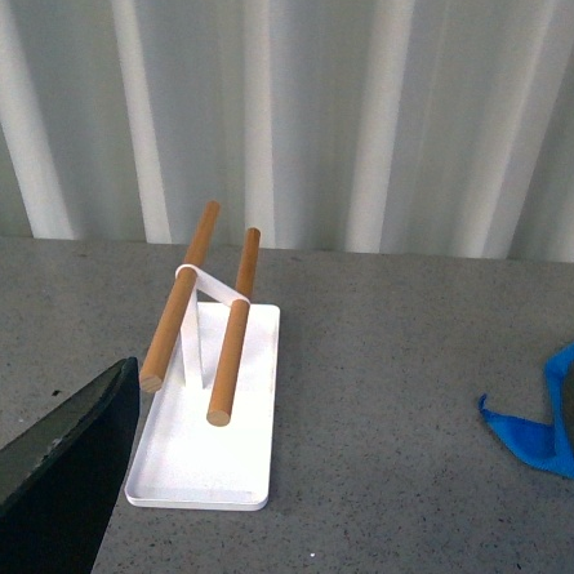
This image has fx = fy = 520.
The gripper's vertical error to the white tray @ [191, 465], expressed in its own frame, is 27.2 cm down.
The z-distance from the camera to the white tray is 41.3 cm.
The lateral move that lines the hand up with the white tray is 9.5 cm to the left.
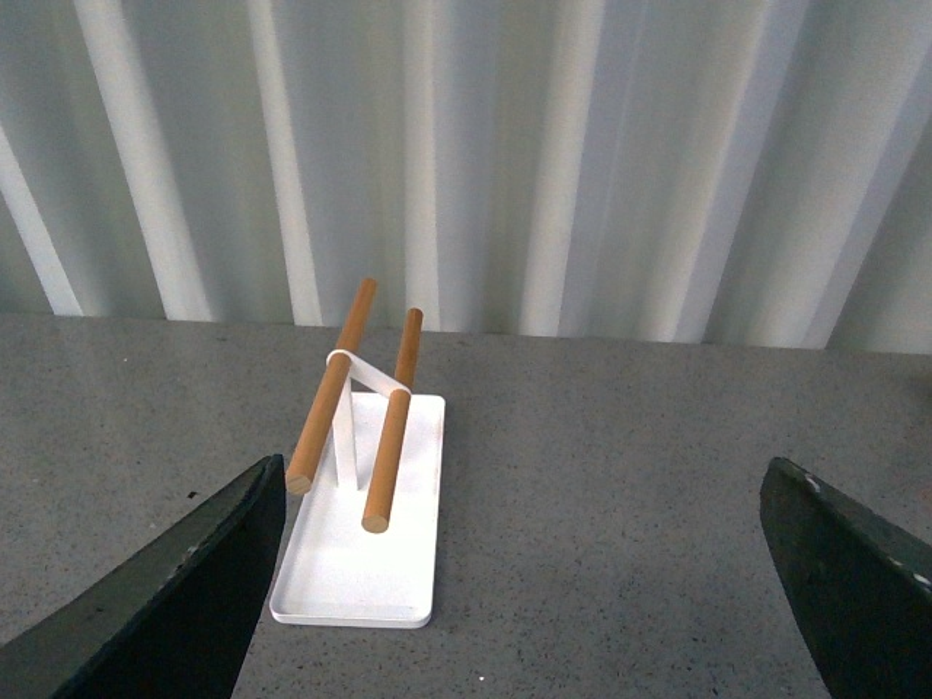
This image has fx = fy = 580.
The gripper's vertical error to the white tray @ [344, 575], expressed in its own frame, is 27.1 cm down.
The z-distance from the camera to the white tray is 41.2 cm.
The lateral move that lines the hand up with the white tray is 9.5 cm to the left.
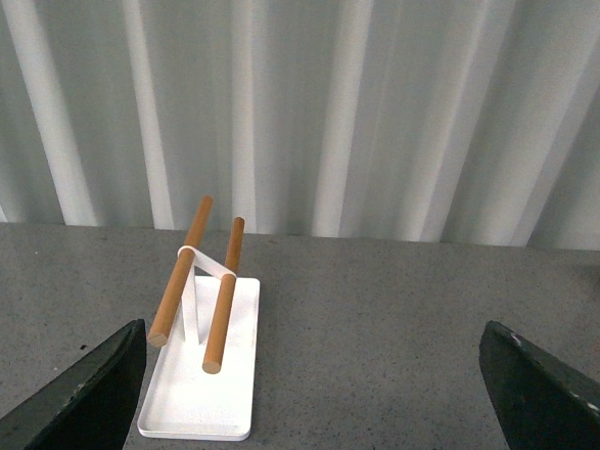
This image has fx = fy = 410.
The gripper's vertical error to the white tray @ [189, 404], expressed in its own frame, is 27.3 cm down.
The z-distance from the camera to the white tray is 41.4 cm.
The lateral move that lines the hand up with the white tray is 9.3 cm to the left.
